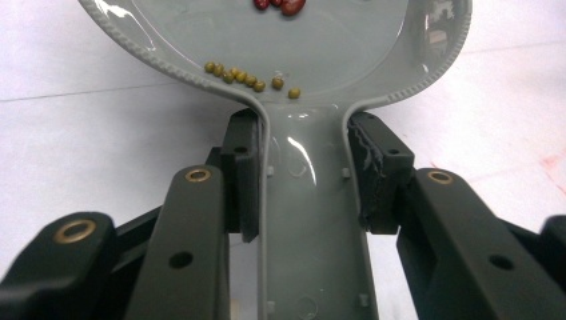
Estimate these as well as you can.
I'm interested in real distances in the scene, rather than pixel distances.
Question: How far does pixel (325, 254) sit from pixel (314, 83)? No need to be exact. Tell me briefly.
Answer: I get 7 centimeters.

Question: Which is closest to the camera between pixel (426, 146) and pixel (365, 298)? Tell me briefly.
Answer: The nearer one is pixel (365, 298).

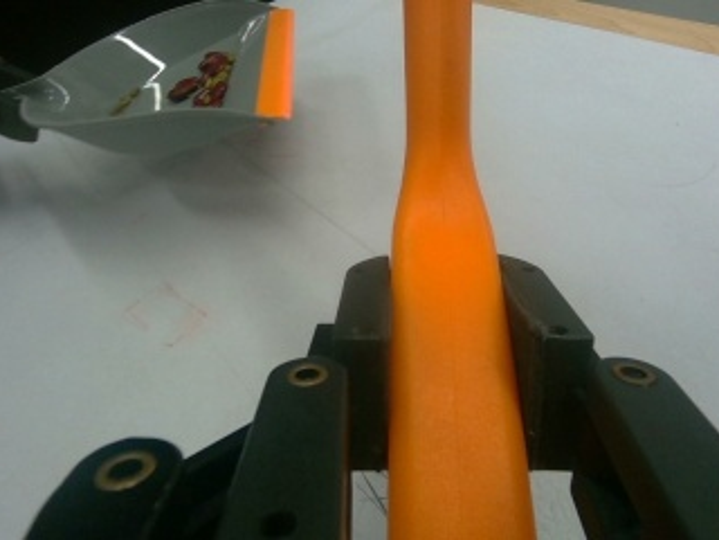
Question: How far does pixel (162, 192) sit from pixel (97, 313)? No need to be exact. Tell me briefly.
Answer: I get 11 centimeters.

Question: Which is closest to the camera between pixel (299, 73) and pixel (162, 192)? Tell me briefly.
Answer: The nearer one is pixel (162, 192).

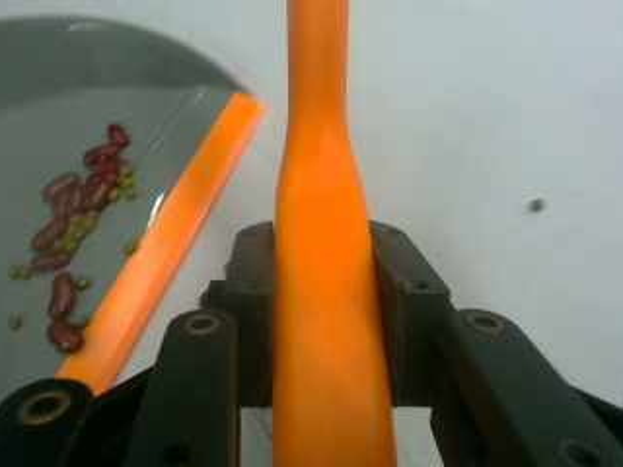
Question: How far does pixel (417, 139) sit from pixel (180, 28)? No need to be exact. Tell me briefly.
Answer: I get 15 centimeters.

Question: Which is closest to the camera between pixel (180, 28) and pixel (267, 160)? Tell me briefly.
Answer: The nearer one is pixel (267, 160).

